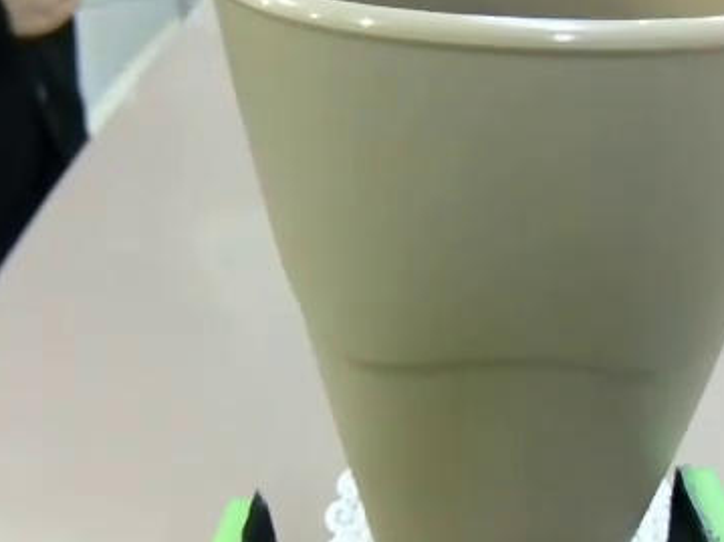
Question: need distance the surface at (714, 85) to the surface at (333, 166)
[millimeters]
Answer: Approximately 40 millimeters

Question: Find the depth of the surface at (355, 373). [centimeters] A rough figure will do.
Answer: Approximately 11 centimeters

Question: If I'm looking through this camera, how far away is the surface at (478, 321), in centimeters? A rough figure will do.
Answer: Approximately 8 centimeters

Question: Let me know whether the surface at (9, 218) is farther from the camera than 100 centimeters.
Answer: No

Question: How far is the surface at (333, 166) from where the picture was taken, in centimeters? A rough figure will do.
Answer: Approximately 8 centimeters

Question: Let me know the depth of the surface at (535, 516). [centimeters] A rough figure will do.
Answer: Approximately 11 centimeters

